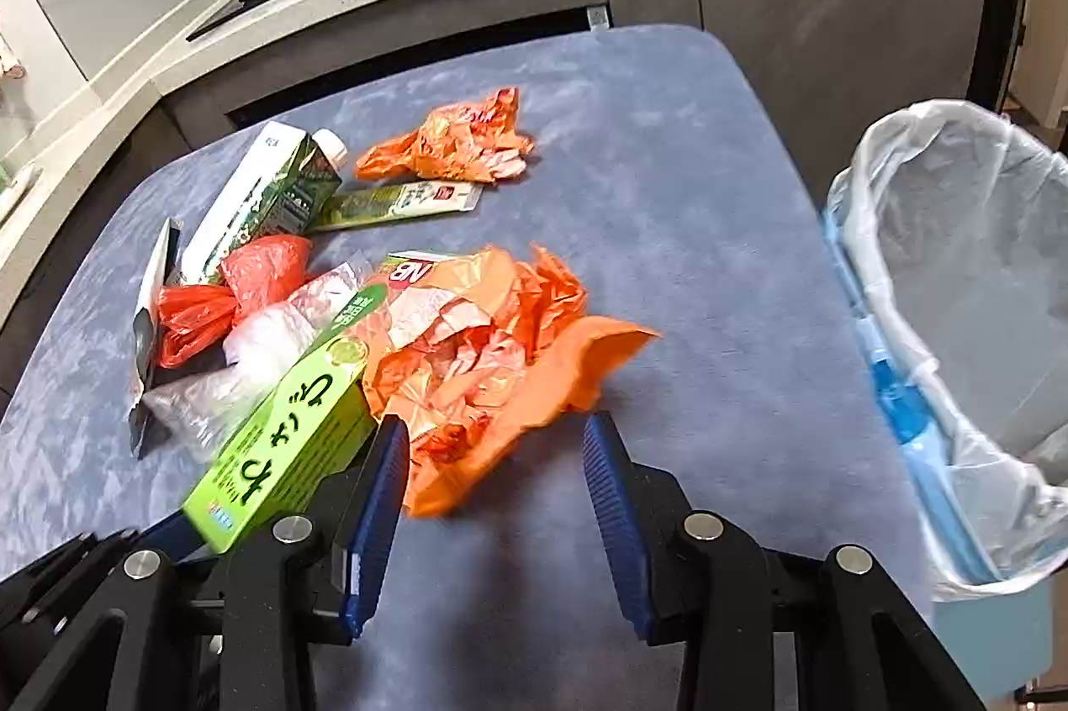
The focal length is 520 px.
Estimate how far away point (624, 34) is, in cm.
38.1
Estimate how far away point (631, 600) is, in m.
0.07
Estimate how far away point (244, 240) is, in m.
0.26
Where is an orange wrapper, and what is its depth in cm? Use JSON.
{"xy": [467, 139], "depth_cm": 27.8}
